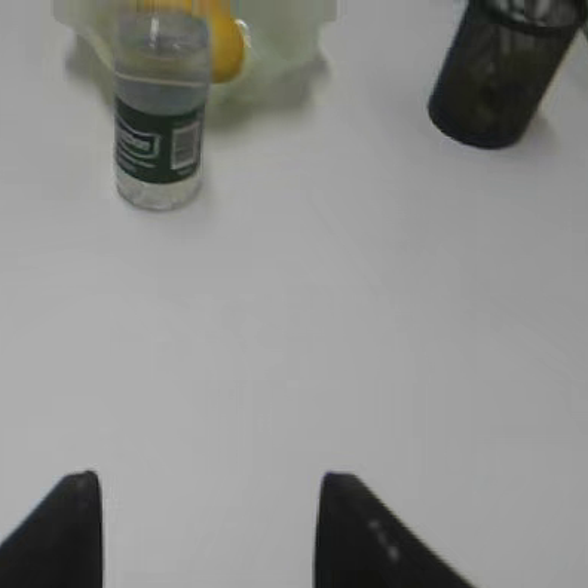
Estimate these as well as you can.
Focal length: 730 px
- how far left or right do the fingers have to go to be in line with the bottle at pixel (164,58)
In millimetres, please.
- left 20 millimetres
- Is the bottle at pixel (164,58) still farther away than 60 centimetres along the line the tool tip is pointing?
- nope
